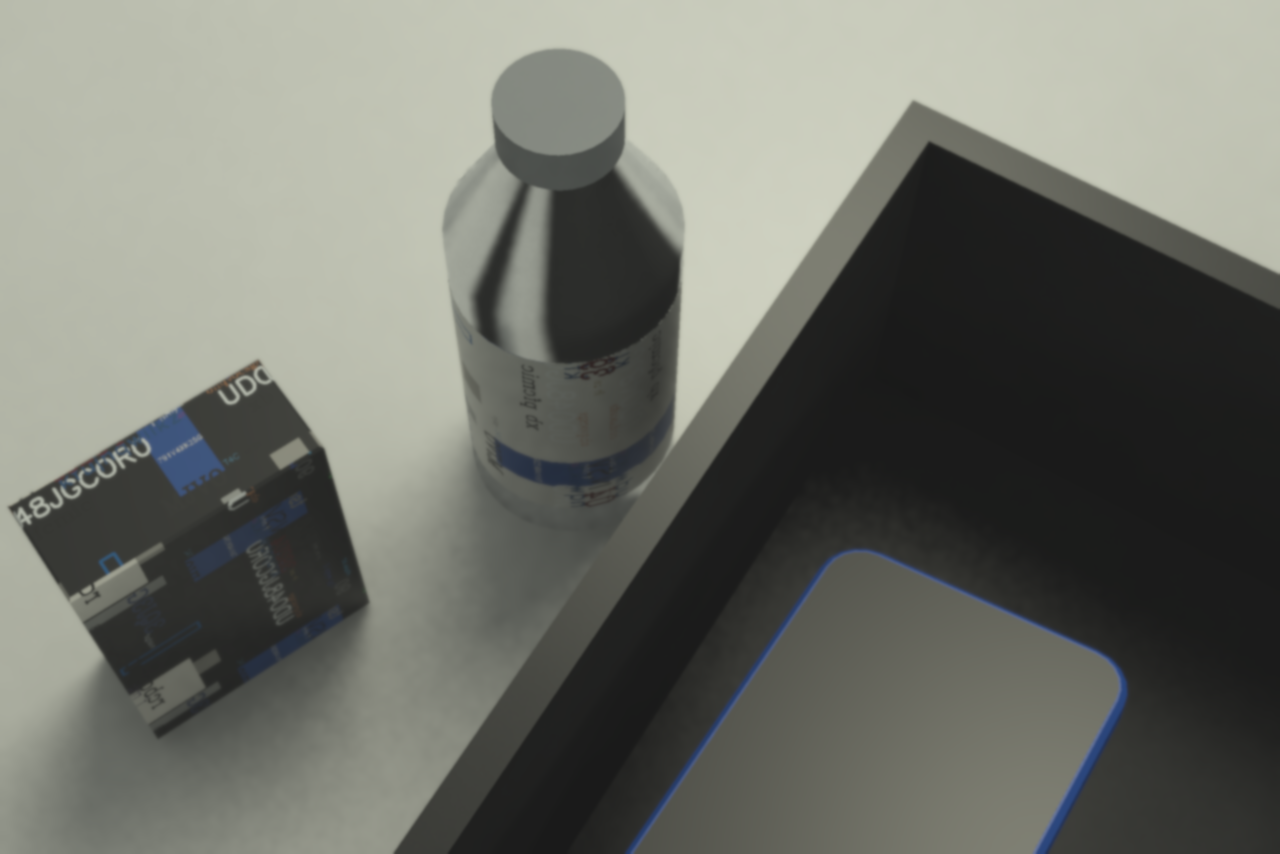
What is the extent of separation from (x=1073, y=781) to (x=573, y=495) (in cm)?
17.0

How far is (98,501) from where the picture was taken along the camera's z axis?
1.436 feet

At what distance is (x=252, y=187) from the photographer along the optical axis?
0.598m

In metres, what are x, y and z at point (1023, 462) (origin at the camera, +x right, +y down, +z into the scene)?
(0.113, 0.010, 0.549)

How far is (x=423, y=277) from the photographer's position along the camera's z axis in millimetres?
582

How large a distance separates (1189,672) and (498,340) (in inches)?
8.53

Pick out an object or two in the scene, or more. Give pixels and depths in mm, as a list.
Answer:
- bottle (566, 296): 438 mm

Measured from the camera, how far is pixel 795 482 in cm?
53.0

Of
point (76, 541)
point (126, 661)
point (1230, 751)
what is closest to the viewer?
point (76, 541)

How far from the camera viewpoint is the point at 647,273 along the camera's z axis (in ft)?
1.457

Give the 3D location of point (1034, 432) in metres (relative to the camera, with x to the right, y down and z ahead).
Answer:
(0.113, 0.002, 0.536)

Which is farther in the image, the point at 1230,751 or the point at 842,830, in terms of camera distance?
the point at 1230,751

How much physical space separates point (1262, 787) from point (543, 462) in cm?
21.3

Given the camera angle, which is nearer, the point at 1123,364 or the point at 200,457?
the point at 200,457

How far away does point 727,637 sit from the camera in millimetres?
522

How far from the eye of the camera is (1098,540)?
0.537 meters

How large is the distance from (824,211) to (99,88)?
24.2cm

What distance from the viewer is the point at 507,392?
1.565 feet
